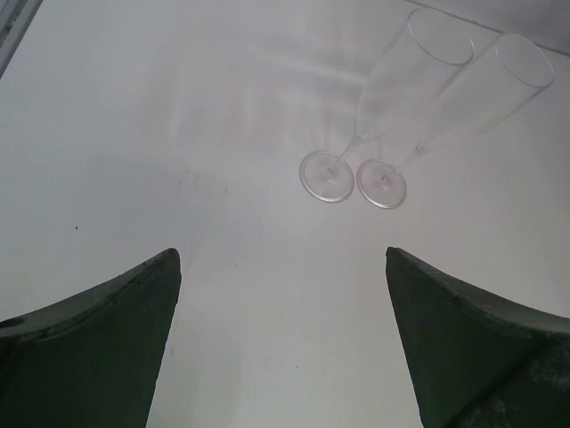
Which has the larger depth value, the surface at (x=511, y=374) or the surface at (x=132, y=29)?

the surface at (x=132, y=29)

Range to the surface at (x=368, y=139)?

33.5 cm

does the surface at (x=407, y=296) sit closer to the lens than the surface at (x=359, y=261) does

yep

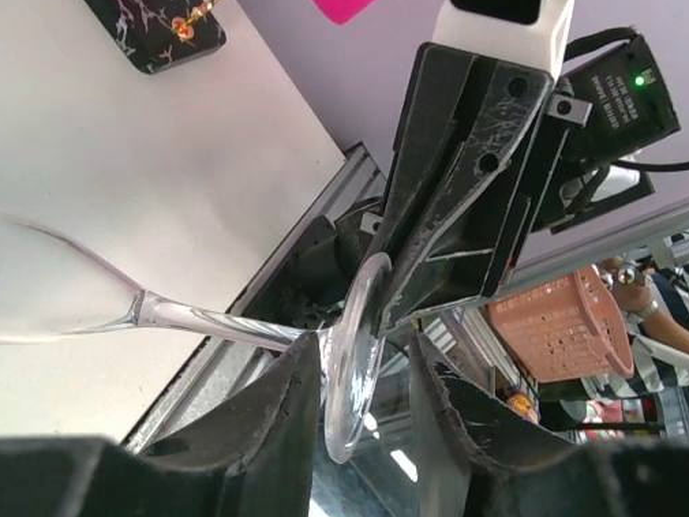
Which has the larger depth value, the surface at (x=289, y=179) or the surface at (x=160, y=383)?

the surface at (x=289, y=179)

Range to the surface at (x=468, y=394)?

9.7 cm

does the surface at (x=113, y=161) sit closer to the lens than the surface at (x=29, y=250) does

nope

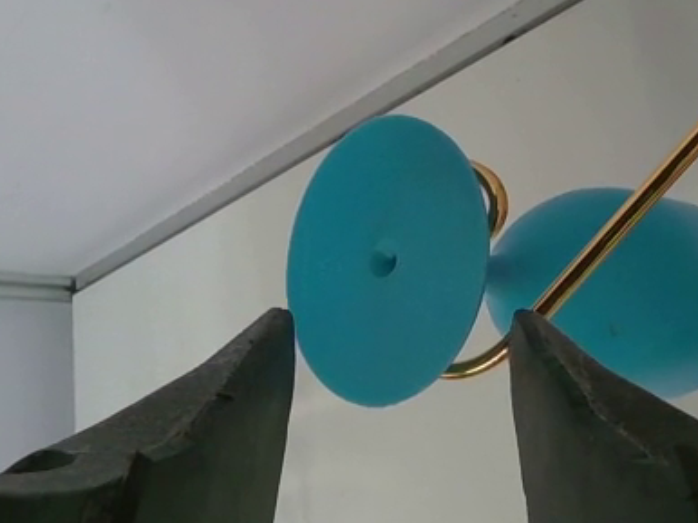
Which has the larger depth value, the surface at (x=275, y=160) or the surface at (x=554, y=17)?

the surface at (x=275, y=160)

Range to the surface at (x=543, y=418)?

11.0 cm

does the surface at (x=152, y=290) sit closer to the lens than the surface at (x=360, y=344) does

nope

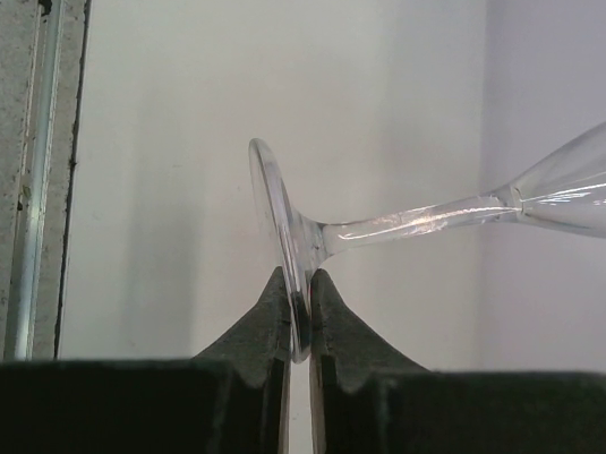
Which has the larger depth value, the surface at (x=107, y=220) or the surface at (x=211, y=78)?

the surface at (x=211, y=78)

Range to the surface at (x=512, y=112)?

77.0 cm

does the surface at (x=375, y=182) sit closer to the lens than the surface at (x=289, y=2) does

nope

